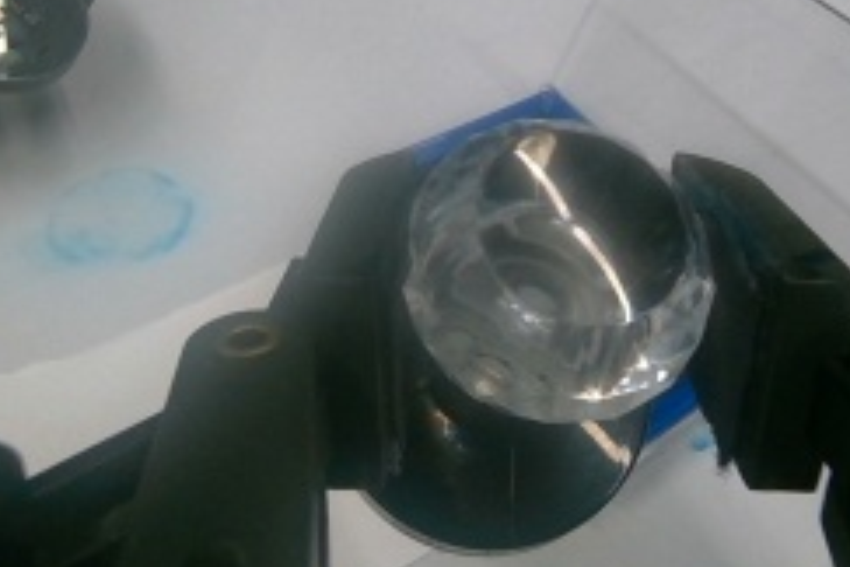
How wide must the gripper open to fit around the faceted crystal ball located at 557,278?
35 mm

